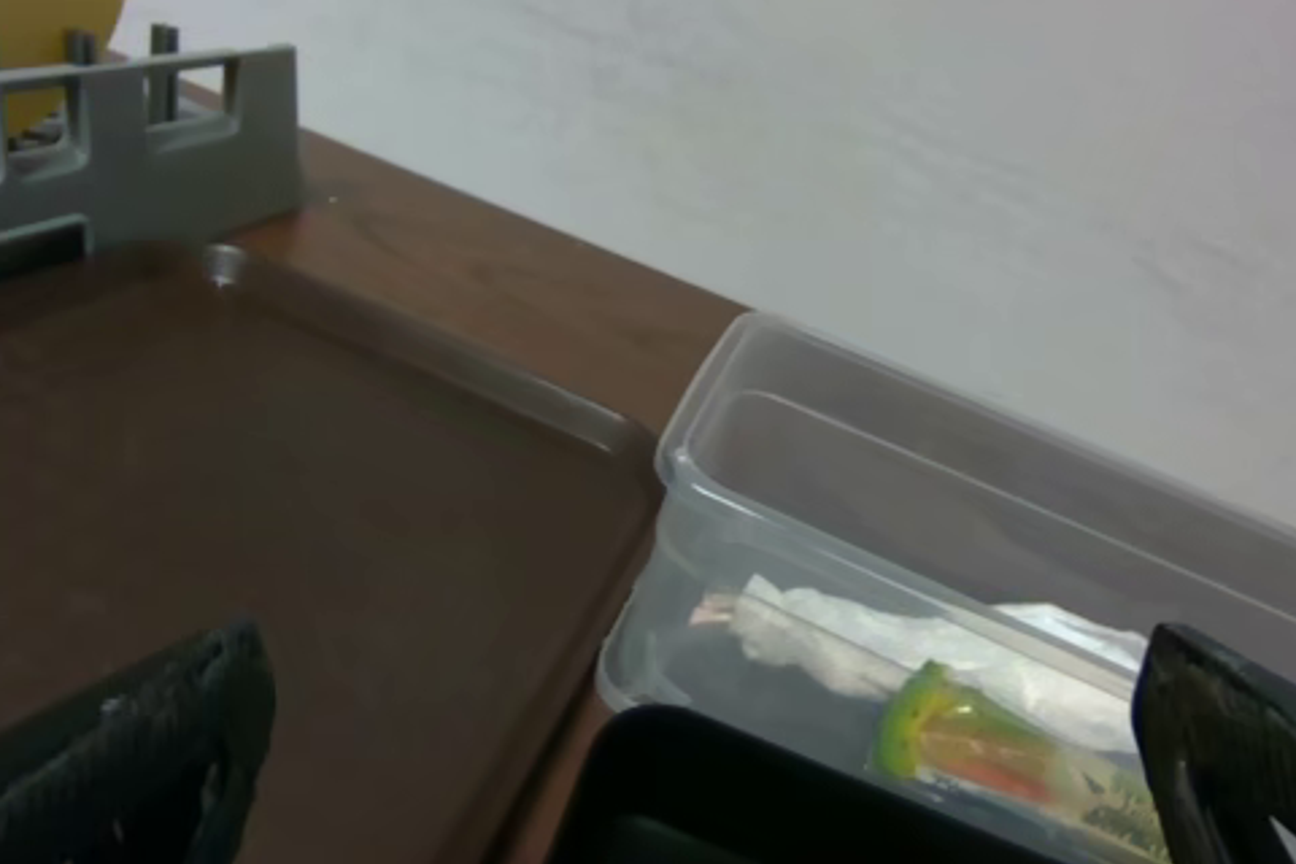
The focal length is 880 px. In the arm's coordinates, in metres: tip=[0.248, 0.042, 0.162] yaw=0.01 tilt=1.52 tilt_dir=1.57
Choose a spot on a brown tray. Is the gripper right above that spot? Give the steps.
Brown tray: at (187, 490)
Where the gripper would land: below the picture
Offset right in the picture ≈ -0.152 m
Offset up in the picture ≈ 0.195 m
Picture right, in the arm's axes = (cos(yaw), sin(yaw)) = (cos(0.01), sin(0.01)) = (1.000, 0.010)
Picture up, in the arm's axes = (-sin(yaw), cos(yaw)) = (-0.010, 1.000)
Move = offset right × picture right + offset up × picture up = -0.152 × (1.000, 0.010) + 0.195 × (-0.010, 1.000) = (-0.154, 0.193) m
Goal = tip + move = (0.248, 0.042) + (-0.154, 0.193) = (0.094, 0.235) m
Distance to move = √((-0.154)² + 0.193²) = 0.247 m
Lined up (within 0.02 m)? 0.247 ≥ 0.02, so no
